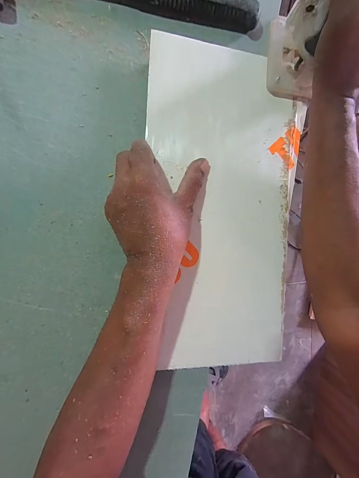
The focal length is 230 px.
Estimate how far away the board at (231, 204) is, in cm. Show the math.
Opposite edges: (225, 46), (212, 365)
Physical span ≈ 40.3 cm
Span in the image = √((225 - 212)² + (365 - 46)²) = 319 px
Depth = focal length · physical span / span in the image = 230 · 40.3 / 319 = 29.1 cm
